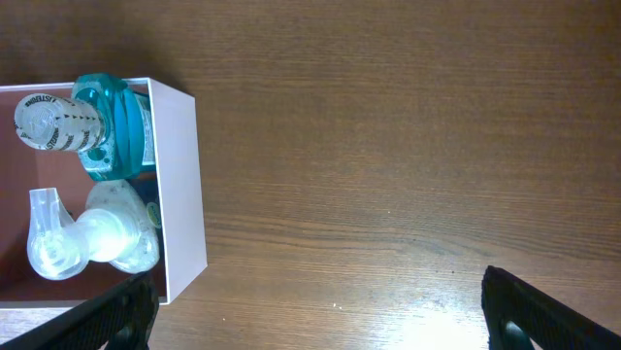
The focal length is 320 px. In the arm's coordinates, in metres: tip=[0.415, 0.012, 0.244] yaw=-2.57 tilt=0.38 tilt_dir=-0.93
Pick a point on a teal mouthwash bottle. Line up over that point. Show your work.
Teal mouthwash bottle: pixel (95, 124)
Going straight down, the gripper lands at: (315, 195)
Error right in the picture ≈ -0.140 m
Error up in the picture ≈ 0.060 m
Picture right, in the arm's axes = (cos(yaw), sin(yaw)) = (cos(-2.57), sin(-2.57)) = (-0.841, -0.541)
Picture up, in the arm's axes = (-sin(yaw), cos(yaw)) = (0.541, -0.841)
Move = error right · picture right + error up · picture up = -0.140 · (-0.841, -0.541) + 0.060 · (0.541, -0.841) = (0.150, 0.025) m
New position = tip + move = (0.415, 0.012) + (0.150, 0.025) = (0.565, 0.037) m
Distance to move = √(0.150² + 0.025²) = 0.152 m
Lined up already (within 0.02 m)? 0.152 ≥ 0.02, so no
